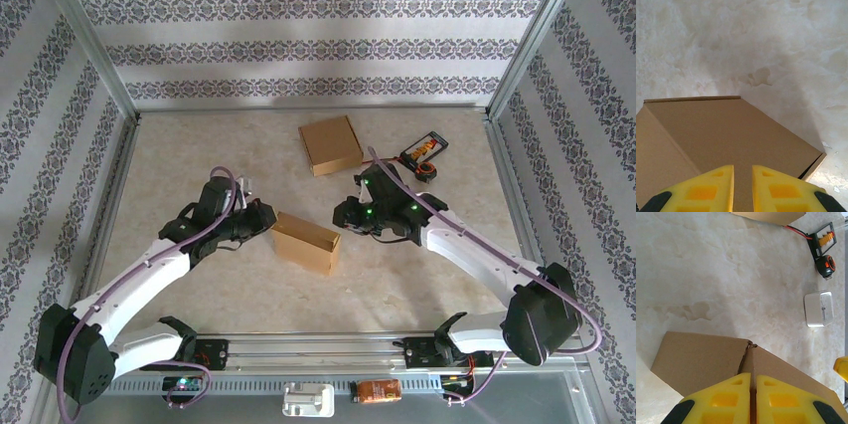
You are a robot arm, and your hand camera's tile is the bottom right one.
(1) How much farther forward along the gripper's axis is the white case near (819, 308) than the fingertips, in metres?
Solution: Close to 0.325 metres.
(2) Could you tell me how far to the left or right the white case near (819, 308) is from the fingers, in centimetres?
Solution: 16.1 centimetres to the right, roughly.
